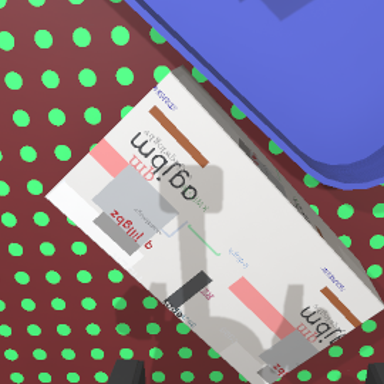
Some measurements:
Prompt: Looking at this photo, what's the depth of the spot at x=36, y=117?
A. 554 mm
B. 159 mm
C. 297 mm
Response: C

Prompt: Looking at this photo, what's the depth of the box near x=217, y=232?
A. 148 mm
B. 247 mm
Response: B

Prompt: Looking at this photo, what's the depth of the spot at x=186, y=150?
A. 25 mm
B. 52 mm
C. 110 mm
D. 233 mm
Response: D

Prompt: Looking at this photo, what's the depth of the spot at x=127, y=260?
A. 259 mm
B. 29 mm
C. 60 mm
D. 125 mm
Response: A

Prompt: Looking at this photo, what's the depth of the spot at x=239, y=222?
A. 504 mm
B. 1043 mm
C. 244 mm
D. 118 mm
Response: C

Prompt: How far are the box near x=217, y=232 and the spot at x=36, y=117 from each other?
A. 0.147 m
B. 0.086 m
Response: A

